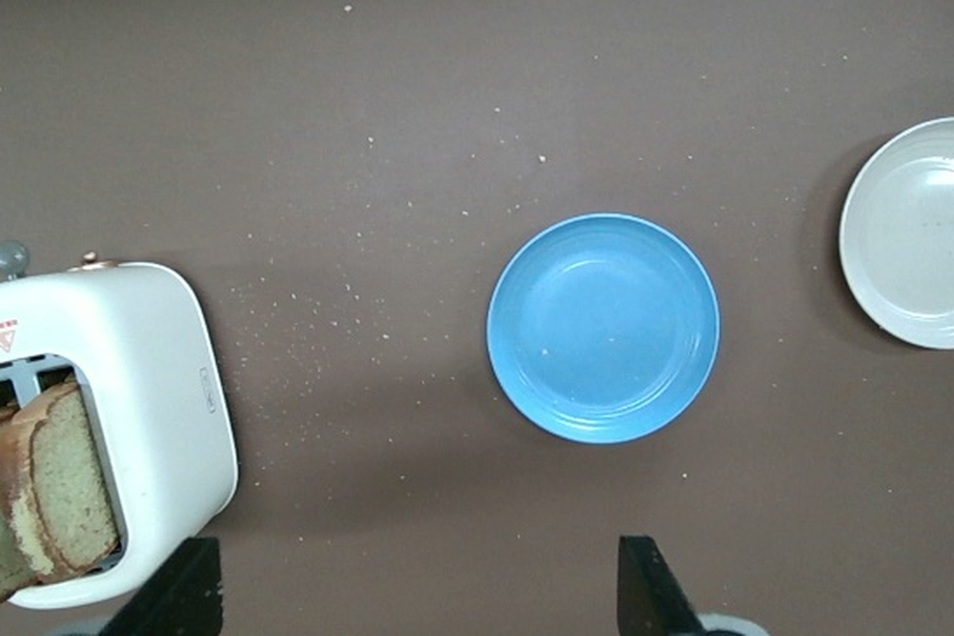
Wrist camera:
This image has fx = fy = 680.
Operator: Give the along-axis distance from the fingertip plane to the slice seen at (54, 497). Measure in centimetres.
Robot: 21.6 centimetres
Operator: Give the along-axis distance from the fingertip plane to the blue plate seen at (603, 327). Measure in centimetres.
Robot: 42.5 centimetres
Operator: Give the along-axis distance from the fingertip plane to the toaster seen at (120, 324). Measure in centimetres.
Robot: 28.7 centimetres
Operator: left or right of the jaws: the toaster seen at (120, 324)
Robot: left
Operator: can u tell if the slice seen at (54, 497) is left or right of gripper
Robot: left
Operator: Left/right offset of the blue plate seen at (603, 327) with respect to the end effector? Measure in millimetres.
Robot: right 131 millimetres
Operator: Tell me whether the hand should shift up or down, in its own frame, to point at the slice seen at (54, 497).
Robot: down
